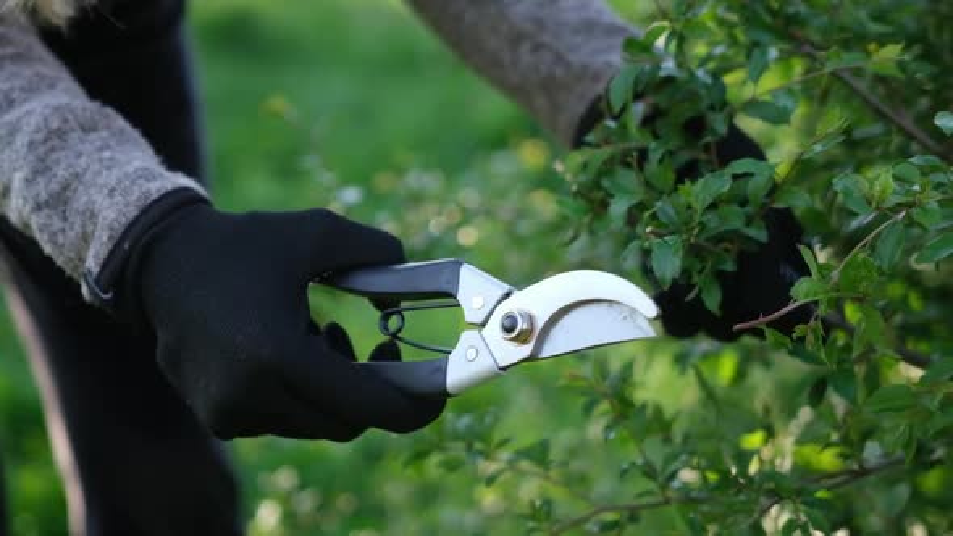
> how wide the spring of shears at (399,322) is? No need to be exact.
17 mm
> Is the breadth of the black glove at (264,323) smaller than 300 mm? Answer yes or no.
Yes
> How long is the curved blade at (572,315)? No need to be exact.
70 mm
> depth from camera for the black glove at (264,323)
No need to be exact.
859 mm
